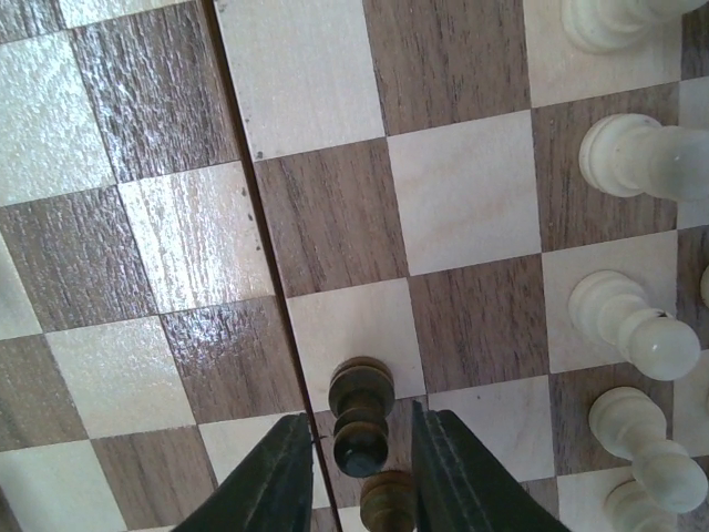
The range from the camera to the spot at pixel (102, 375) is 11.7 centimeters.
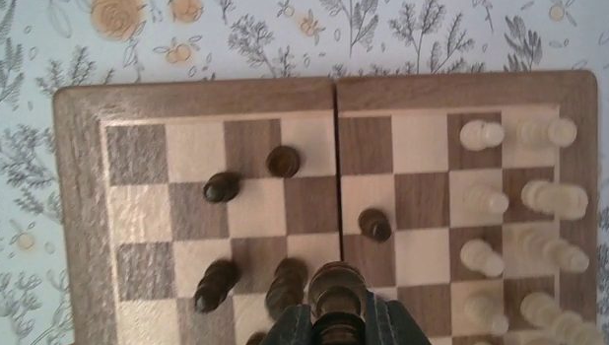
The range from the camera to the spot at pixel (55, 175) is 25.2 centimeters.
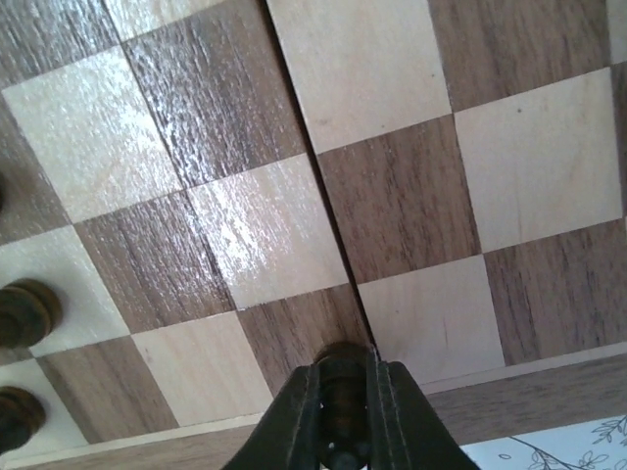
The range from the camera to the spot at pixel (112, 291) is 10.6 centimeters.
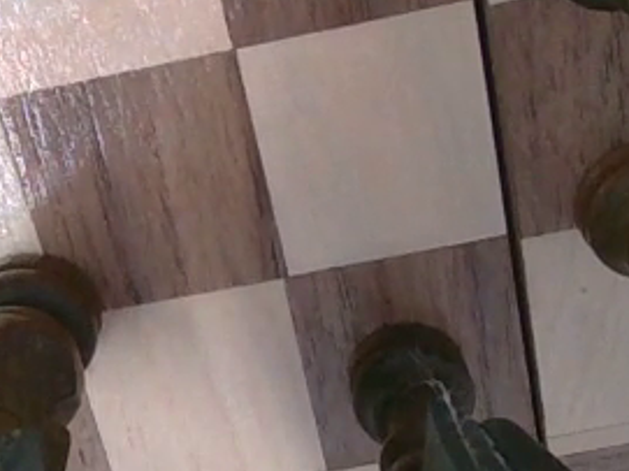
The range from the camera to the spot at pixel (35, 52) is 11.4 centimeters.
